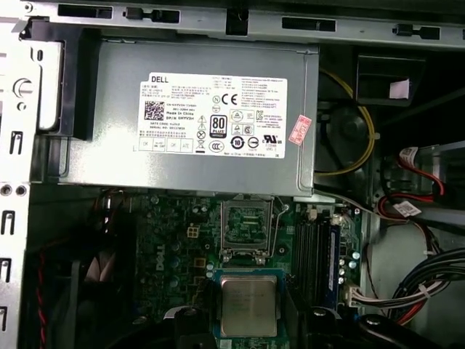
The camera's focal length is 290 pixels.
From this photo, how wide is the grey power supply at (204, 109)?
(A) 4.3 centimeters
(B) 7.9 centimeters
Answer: B
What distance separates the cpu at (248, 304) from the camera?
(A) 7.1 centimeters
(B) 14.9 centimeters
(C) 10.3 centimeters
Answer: B
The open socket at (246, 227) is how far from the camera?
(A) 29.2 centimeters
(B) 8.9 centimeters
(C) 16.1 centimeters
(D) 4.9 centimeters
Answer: A
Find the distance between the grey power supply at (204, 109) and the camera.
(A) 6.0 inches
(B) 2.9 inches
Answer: A
